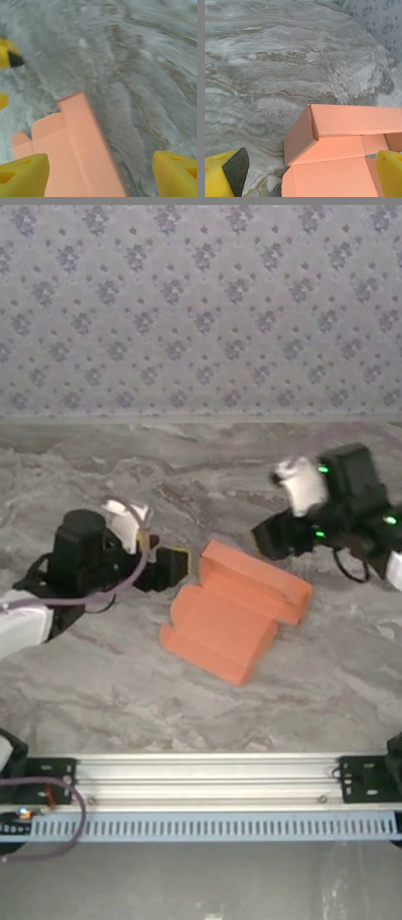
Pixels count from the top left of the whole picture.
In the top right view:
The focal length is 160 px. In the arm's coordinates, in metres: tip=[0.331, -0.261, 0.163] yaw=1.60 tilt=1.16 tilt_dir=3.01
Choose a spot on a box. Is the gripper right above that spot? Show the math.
Box: pixel (347, 139)
Going straight down, the gripper lands at: (268, 196)
Offset right in the image ≈ 0.129 m
Offset up in the image ≈ 0.097 m
Image right, in the arm's axes = (cos(yaw), sin(yaw)) = (cos(1.60), sin(1.60)) = (-0.029, 1.000)
Image up, in the arm's axes = (-sin(yaw), cos(yaw)) = (-1.000, -0.029)
Move = offset right * image right + offset up * image up = 0.129 * (-0.029, 1.000) + 0.097 * (-1.000, -0.029) = (-0.101, 0.126) m
Goal = tip + move = (0.331, -0.261) + (-0.101, 0.126) = (0.230, -0.135) m
Distance to move = sqrt((-0.101)^2 + 0.126^2) = 0.161 m
Lined up (within 0.02 m)? 0.161 >= 0.02, so no
